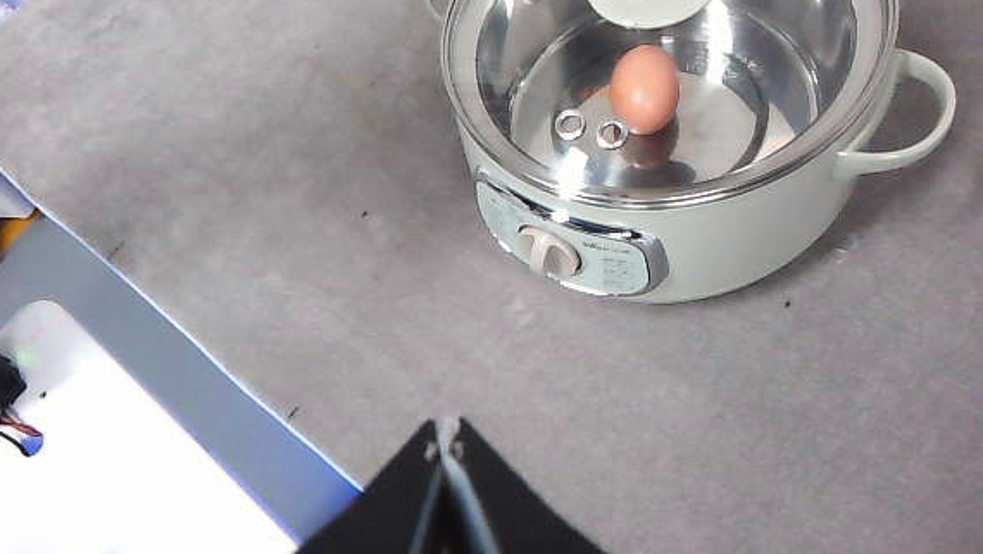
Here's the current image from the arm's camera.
required jaw opening for the egg at pixel (x=645, y=75) (centimetres)	3.9
the egg at pixel (x=645, y=75) camera depth (centimetres)	44.8
